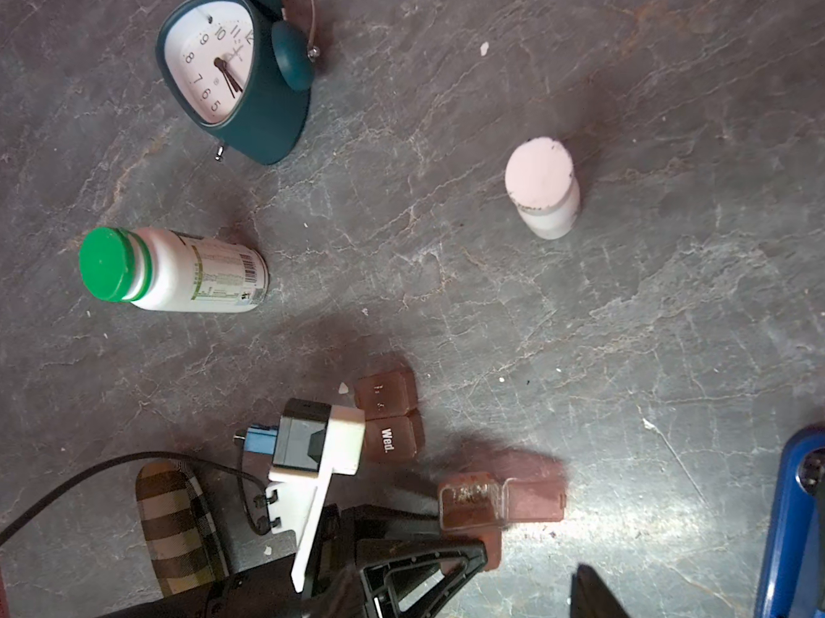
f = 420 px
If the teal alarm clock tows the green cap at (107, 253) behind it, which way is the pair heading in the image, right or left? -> Right
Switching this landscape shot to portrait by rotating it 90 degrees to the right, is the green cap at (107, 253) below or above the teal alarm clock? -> Above
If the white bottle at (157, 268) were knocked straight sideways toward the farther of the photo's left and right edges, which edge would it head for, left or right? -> Right
